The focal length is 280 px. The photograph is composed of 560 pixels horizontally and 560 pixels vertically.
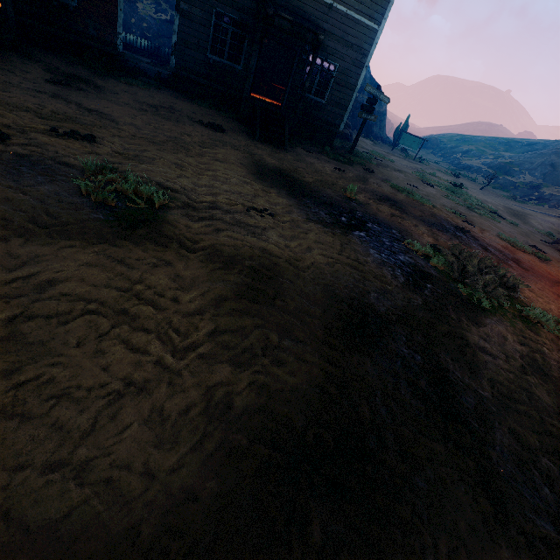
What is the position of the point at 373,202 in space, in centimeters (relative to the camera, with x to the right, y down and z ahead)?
(277, -230, 831)

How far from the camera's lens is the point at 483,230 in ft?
35.4

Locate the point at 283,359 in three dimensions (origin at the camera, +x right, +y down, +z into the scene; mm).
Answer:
(35, 707, 2500)

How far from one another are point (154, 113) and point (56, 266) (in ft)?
25.8

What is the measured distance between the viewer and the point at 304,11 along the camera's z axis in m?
11.1

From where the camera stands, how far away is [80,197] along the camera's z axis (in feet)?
11.2

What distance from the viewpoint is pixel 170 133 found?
7258 millimetres

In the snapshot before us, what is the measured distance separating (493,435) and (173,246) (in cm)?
371

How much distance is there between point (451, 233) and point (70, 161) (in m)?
9.60

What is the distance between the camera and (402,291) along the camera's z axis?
419 cm

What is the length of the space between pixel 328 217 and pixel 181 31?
35.1 ft

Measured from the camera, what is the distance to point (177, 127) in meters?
8.04

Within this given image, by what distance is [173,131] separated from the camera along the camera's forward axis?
7.45m

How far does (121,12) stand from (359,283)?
1310 cm

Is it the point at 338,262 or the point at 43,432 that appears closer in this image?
the point at 43,432

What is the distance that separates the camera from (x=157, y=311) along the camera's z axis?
8.07 feet

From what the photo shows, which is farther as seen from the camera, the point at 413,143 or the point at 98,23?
the point at 413,143

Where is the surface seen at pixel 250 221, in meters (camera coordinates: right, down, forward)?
(-0.46, -0.91, 4.38)

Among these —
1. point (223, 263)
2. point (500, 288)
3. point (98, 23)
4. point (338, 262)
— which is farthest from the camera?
point (98, 23)

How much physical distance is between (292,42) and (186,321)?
45.1 ft

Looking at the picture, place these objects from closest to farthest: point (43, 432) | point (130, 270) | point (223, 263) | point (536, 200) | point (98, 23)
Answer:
point (43, 432) → point (130, 270) → point (223, 263) → point (98, 23) → point (536, 200)

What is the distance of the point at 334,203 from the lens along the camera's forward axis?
694 centimetres

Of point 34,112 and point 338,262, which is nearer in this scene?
point 338,262
